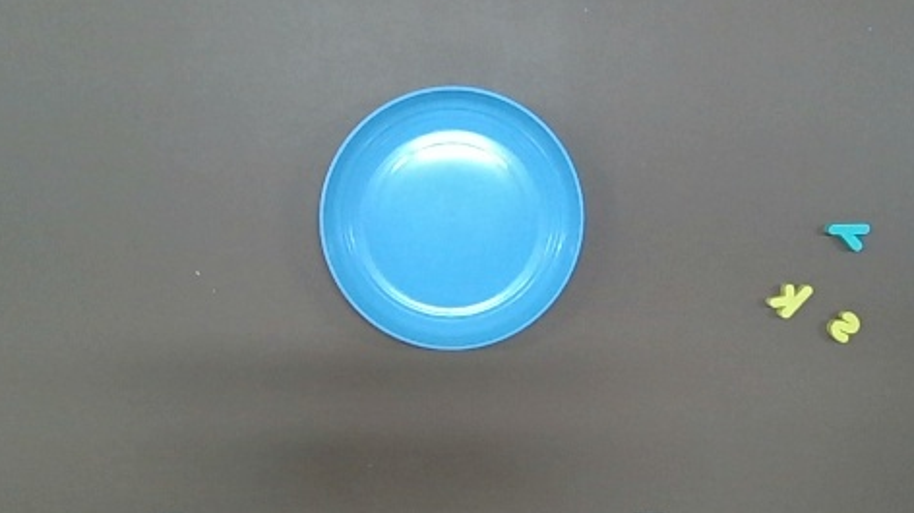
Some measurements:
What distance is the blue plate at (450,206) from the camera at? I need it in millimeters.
Around 578 mm
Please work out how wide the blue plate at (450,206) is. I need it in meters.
Around 0.198 m
